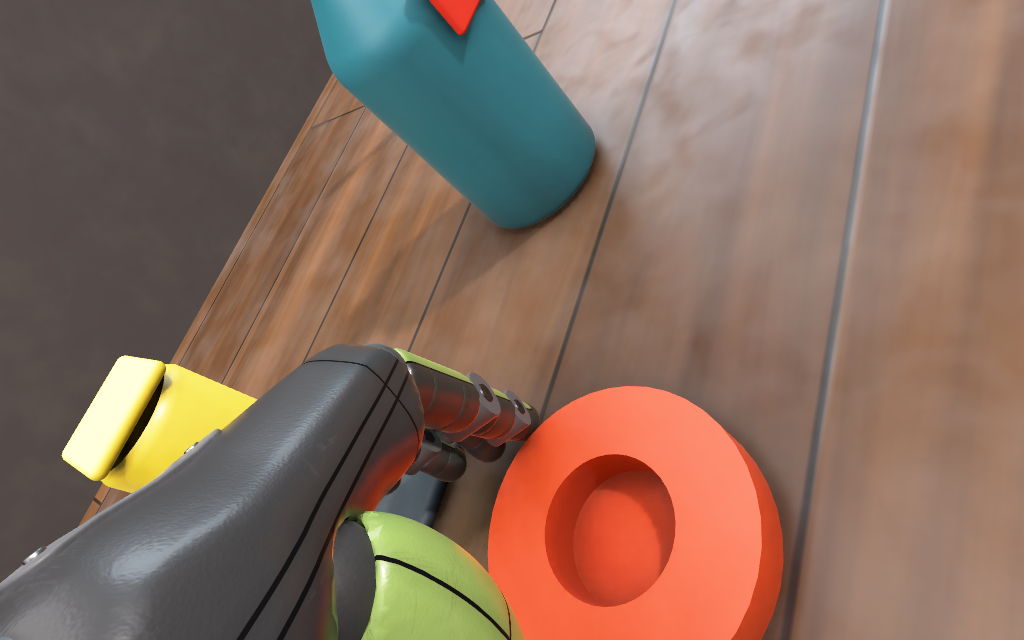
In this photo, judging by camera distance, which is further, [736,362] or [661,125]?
[661,125]

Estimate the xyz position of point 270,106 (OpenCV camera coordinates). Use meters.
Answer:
(-0.766, -0.678, 1.894)

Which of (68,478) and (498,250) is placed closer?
(498,250)

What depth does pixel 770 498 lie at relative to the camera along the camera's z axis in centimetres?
16.7

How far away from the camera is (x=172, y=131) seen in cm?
168.6

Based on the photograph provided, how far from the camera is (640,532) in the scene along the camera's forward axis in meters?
0.188

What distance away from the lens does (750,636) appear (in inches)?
5.92

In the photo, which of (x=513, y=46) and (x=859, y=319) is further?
(x=513, y=46)

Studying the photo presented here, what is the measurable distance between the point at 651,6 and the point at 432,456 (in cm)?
26.8

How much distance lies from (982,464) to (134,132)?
6.359 feet

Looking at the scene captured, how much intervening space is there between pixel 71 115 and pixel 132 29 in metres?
0.298

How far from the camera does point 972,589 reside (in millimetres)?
135

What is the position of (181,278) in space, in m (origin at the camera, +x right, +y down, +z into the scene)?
(-0.945, -0.119, 1.706)

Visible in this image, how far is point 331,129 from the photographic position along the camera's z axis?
554 mm

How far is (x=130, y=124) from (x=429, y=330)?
1.717 meters

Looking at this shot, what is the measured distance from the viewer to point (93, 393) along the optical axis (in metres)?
1.552

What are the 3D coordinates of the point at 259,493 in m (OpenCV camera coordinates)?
(-0.036, 0.025, 0.085)

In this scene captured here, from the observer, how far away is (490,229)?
32.0cm

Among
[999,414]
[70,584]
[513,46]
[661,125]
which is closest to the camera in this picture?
[70,584]

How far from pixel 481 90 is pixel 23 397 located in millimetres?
1707

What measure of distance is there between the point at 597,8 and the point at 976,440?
311 mm

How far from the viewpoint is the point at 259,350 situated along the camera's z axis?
16.68 inches

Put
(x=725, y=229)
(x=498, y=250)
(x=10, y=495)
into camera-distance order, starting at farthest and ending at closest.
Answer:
1. (x=10, y=495)
2. (x=498, y=250)
3. (x=725, y=229)
